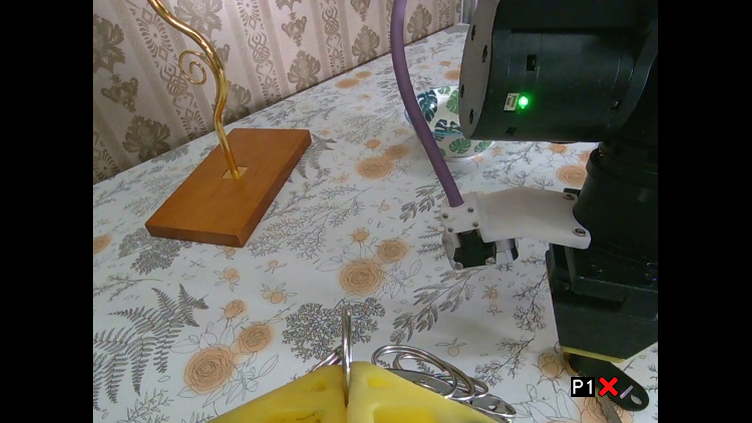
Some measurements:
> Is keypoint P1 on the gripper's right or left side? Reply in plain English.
Right, no doubt.
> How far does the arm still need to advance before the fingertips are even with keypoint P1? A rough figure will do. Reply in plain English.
Roughly 11 cm.
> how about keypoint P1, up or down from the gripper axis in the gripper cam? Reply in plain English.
Down, in the image.
